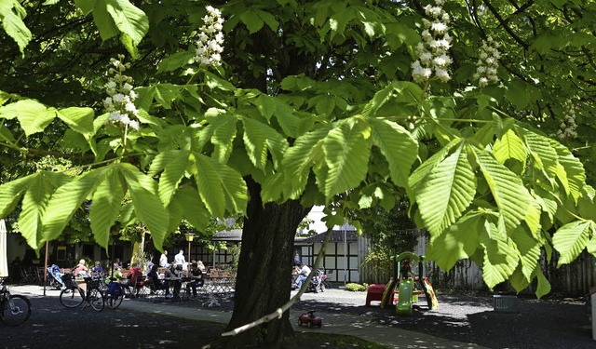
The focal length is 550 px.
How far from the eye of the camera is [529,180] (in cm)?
232

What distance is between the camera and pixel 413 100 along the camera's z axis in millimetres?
2490

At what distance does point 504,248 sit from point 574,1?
14.6 feet

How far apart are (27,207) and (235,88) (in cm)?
159

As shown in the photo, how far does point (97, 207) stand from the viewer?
5.13 ft

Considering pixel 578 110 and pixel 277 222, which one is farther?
pixel 277 222

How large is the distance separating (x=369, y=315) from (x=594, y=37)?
1113cm

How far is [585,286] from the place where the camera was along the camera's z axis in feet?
63.6

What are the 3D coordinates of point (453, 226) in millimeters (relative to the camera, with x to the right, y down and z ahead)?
(479, 160, 1677)

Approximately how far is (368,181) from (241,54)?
114 inches

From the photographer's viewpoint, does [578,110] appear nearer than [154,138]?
No

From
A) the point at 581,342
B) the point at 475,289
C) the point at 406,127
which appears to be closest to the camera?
the point at 406,127

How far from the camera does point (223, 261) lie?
36.7 meters

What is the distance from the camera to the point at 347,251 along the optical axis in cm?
3028

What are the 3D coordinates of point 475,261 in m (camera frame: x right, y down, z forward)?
(0.68, 0.33, 2.09)

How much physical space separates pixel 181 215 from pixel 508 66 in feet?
17.6

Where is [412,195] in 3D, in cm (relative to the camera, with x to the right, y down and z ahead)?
(36, 7, 174)

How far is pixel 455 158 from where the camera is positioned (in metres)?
1.46

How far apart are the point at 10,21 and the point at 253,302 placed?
6.45 metres

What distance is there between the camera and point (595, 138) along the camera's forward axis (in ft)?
17.4

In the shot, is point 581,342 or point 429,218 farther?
point 581,342

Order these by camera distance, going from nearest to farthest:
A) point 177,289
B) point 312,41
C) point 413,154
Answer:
point 413,154, point 312,41, point 177,289

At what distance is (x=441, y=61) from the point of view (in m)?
2.29
